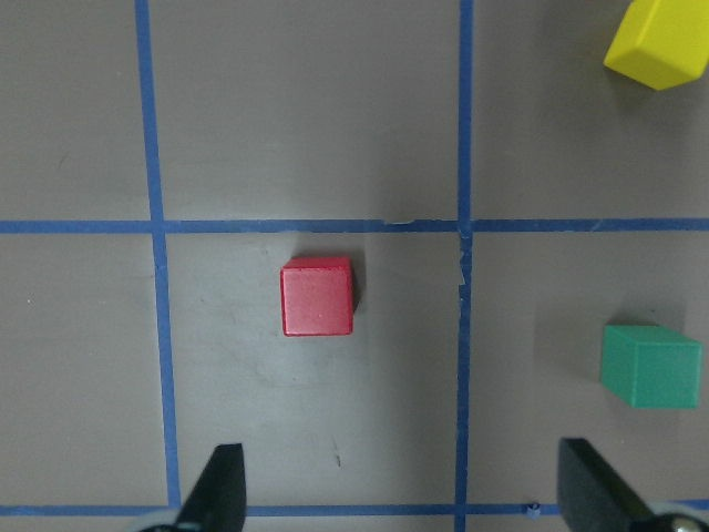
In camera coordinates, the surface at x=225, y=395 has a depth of 423 mm.
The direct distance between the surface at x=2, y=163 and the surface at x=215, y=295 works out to 191 mm.
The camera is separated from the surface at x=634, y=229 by 404 mm.
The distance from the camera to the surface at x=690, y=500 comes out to 436 mm.
